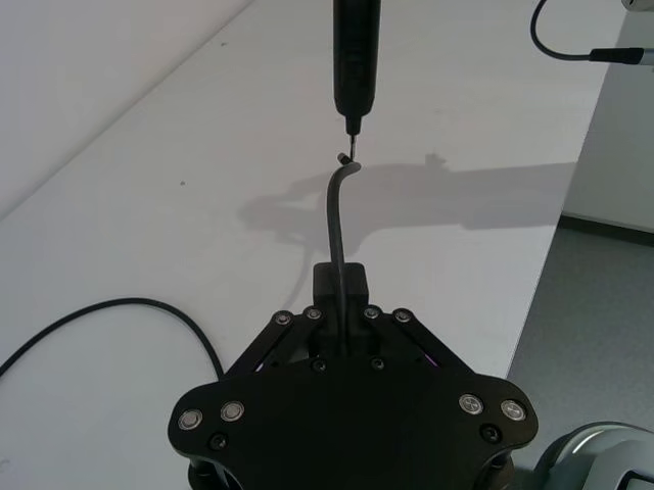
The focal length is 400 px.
What's the depth to the surface at (420, 131)?
=> 415 millimetres
Less than 700 millimetres from the camera: is that where the surface at (217, 293) is? Write 1 for yes and 0 for no.
=> 1
What distance separates the surface at (169, 398) from the camera?
=> 271 millimetres
Please estimate how far the surface at (420, 131) lies from the surface at (169, 398).
=> 334 millimetres
Work out how far the surface at (407, 437) is from the camera's viewpoint.
=> 93 millimetres
Distance from the surface at (407, 437) to the surface at (410, 56)?
=> 516 millimetres
Let me know the depth of the surface at (410, 56).
=> 512 millimetres
